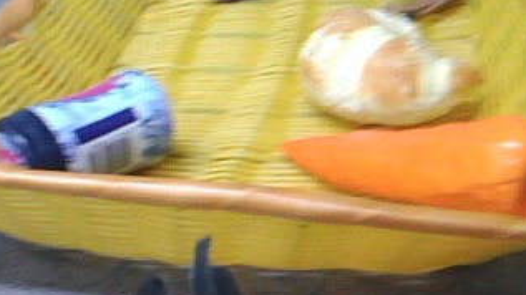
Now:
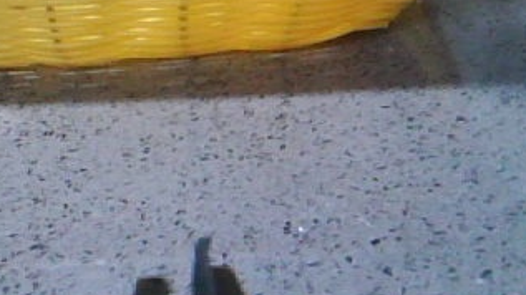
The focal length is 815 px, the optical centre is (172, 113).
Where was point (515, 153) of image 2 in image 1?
out of view
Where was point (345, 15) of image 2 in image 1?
[444, 262]
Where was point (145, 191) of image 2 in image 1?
out of view
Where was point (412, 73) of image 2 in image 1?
out of view
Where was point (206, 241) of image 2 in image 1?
out of view
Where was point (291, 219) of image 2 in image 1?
out of view
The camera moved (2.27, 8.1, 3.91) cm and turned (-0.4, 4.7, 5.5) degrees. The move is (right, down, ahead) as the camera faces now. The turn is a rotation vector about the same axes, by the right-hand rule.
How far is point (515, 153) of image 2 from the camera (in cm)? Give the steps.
In image 1: out of view, so can't triangulate
Depth ≈ 24.6 cm
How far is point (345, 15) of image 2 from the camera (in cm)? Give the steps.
In image 1: (444, 262)
Lens distortion: small
With the camera's turn undone = (444, 262) rotated by (0.4, -4.7, -5.5) degrees = (384, 230)
Disparity in y = 230 - 15 = 215 px
Pixels from centre = 230 - 113 = 117 px
Depth = (focal length · move down - pixels from centre · move ahead) / disparity = (815 · 8.1 - 117 · 3.91) / 215 = (6601.5 - 457.47) / 215 = 6144.03 / 215 = 28.6 cm
